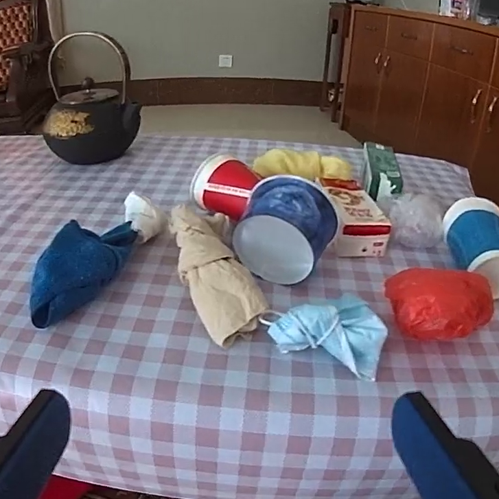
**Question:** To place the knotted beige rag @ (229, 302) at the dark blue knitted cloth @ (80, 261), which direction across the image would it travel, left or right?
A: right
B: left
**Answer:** B

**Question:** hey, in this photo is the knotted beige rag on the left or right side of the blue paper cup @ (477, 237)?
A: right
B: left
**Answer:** B

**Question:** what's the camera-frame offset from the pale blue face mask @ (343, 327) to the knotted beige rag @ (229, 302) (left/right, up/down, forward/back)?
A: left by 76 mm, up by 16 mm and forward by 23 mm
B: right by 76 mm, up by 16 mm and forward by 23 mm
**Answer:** A

